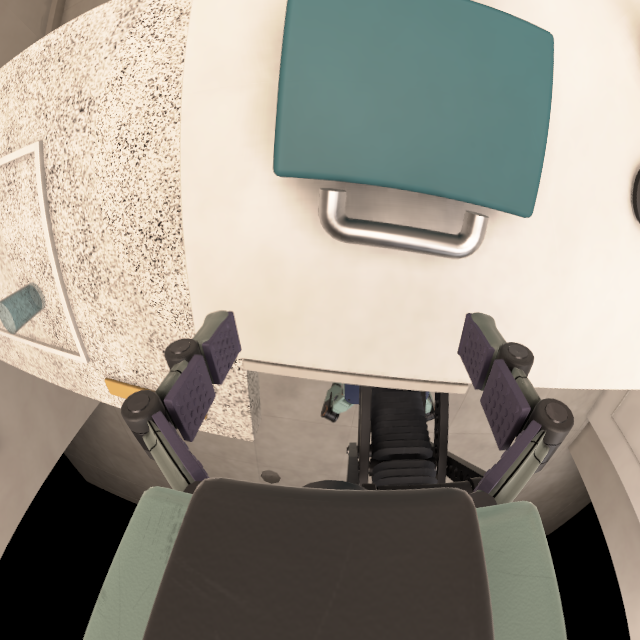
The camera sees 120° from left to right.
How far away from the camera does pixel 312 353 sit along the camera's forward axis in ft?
0.92

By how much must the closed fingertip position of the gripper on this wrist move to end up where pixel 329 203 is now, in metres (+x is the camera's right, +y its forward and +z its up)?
(-0.008, 0.025, 0.071)

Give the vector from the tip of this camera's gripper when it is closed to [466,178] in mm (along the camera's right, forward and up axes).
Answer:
(68, 4, 84)

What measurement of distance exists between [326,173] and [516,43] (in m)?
0.14

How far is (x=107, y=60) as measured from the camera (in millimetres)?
209

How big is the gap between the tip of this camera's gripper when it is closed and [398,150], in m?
0.10

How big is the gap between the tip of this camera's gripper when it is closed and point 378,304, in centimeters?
11.6

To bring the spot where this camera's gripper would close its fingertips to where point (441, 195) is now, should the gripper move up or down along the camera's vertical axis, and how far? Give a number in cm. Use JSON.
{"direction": "up", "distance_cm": 7.5}

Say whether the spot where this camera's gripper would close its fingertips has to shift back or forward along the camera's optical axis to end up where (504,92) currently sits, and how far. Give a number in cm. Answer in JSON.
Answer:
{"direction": "back", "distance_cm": 2.6}

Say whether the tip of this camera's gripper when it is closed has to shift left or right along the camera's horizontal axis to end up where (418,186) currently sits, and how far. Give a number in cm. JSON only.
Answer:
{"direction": "right", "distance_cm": 4.0}

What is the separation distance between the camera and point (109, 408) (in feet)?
5.98

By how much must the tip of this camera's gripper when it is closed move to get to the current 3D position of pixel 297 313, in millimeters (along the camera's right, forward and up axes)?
(-33, 121, 11)

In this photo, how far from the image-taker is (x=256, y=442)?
1744 millimetres

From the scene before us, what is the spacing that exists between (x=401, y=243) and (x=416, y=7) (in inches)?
5.65

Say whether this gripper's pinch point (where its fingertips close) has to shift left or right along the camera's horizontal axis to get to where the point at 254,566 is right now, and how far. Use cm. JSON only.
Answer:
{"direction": "left", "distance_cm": 1.9}

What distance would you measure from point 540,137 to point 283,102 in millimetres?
148

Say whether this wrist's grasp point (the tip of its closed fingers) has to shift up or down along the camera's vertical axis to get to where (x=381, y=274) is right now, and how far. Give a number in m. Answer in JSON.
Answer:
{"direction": "up", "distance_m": 0.041}

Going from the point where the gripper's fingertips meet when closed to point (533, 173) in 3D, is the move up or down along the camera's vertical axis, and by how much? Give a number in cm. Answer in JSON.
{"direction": "up", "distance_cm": 9.1}

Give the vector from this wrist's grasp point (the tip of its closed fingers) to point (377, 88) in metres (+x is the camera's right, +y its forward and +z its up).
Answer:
(0.016, -0.014, 0.125)

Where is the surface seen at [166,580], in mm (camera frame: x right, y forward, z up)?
(-14, 19, -24)
